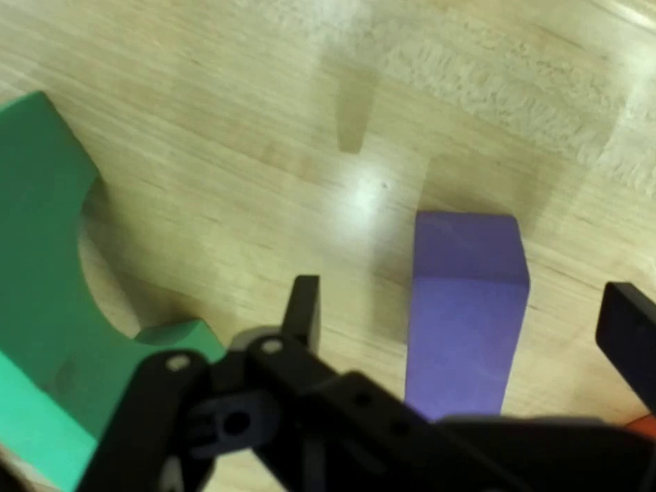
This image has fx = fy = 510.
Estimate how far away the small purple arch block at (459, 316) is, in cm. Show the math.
Actual span ≈ 3.6 cm
Edge pixels: (410, 313), (522, 321)
Span in the image = √((522 − 410)² + (321 − 313)²) = 112 px
Depth = focal length × actual span ÷ span in the image = 510 × 3.6 ÷ 112 = 16.4 cm
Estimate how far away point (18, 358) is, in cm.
15.3
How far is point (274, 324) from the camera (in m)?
0.24
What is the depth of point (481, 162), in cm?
18.1
